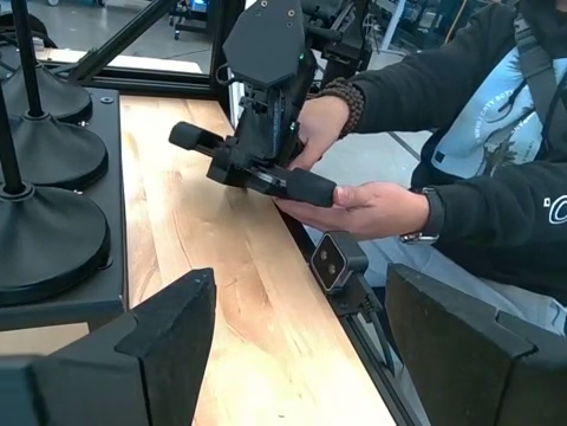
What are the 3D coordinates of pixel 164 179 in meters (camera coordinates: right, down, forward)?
(-0.144, -0.041, 0.458)

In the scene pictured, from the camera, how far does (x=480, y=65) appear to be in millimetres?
503

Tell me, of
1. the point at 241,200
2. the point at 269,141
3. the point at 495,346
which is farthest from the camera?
the point at 241,200

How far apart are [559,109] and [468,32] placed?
15.2cm

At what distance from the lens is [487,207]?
37.5 centimetres

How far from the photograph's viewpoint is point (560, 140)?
435mm

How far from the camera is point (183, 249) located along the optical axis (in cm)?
37.7

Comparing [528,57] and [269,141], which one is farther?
[528,57]

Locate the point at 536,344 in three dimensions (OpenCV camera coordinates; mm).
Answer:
(41, 22, 63)

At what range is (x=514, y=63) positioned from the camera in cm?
47.8

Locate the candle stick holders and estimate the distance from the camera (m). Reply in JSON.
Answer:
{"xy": [18, 225], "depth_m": 0.146}

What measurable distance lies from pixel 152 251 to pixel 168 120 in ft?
0.926

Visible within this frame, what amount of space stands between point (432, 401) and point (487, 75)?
0.527 meters

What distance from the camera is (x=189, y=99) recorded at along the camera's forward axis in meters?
0.647

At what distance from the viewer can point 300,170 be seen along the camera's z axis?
0.343m

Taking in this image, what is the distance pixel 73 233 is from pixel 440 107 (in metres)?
0.488

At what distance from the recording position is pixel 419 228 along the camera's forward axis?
0.373m

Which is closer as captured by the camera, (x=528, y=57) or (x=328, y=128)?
(x=328, y=128)
